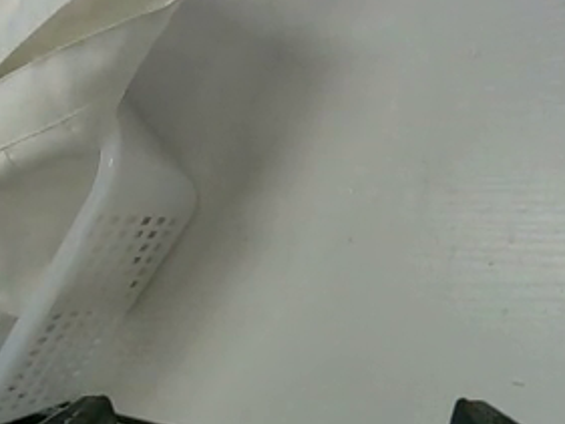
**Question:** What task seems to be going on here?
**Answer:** It may involve putting fabric into a container or taking it out, but the photo doesn't make this certain.

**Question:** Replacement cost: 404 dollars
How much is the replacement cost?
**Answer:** 404 dollars

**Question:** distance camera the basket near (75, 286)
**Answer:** 0.44 m

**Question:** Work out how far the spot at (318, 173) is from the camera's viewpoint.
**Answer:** 0.45 m

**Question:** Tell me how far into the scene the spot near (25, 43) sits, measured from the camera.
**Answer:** 0.42 m

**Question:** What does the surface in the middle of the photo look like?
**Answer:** It is a plain, pale grey or white surface with a few small dark specks.

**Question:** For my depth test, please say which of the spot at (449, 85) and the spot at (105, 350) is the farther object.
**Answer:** The spot at (105, 350)

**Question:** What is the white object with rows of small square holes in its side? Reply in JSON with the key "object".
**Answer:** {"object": "basket"}

